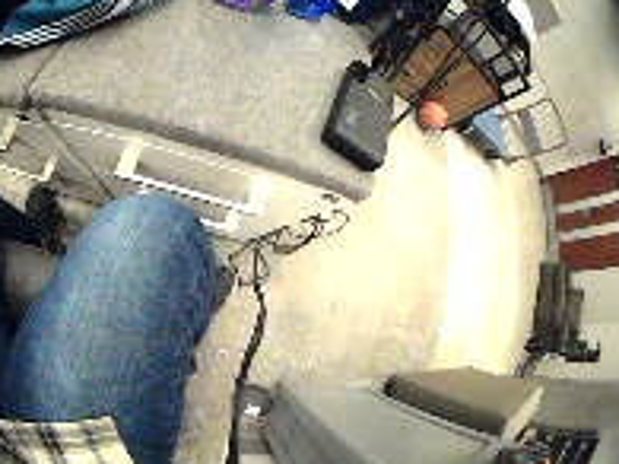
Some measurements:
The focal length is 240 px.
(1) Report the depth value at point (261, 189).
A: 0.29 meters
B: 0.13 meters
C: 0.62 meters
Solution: A: 0.29 meters
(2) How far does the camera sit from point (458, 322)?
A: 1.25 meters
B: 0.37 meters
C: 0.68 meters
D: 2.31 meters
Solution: A: 1.25 meters
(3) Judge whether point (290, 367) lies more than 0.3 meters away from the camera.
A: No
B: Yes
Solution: B: Yes
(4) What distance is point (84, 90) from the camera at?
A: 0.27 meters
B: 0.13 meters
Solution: B: 0.13 meters
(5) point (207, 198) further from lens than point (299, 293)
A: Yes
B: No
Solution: B: No
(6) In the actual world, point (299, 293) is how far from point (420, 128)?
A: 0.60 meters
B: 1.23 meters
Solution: B: 1.23 meters
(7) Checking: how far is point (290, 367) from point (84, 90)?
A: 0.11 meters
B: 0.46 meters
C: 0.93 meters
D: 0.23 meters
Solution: C: 0.93 meters
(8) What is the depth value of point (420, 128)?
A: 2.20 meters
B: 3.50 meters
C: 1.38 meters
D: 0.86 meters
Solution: C: 1.38 meters
